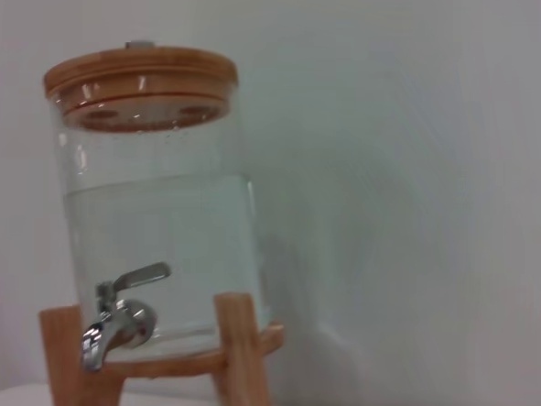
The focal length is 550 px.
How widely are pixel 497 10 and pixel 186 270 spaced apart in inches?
12.51

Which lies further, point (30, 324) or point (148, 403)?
point (30, 324)

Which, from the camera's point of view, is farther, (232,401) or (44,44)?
(44,44)

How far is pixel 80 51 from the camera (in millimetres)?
721

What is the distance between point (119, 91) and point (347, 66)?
0.219m

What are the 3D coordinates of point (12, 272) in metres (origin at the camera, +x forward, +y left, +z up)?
(0.844, 0.384, -0.104)

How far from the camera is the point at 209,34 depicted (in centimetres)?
60.9

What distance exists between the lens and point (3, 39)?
0.814m

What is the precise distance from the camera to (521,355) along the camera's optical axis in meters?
0.444

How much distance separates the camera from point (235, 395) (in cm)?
39.1

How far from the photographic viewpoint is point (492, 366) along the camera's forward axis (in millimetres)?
457

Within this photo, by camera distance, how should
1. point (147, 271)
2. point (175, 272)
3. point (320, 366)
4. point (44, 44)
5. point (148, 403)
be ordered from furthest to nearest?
point (44, 44)
point (148, 403)
point (320, 366)
point (175, 272)
point (147, 271)

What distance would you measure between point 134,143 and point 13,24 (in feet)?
1.690

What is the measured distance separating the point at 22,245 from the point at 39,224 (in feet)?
0.178

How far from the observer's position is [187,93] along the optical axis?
413 mm

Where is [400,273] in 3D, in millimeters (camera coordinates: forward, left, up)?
(497, -117, -64)

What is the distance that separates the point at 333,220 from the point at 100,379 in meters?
0.247

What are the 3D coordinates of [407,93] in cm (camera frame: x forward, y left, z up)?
(48.5, -12.0, 9.6)

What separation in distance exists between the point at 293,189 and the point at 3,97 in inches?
19.97

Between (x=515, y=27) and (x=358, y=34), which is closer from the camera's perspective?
(x=515, y=27)

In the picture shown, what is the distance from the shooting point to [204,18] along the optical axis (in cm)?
61.2

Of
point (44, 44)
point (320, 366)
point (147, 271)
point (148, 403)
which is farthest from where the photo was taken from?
point (44, 44)

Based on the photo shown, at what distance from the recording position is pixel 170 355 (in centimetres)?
40.2
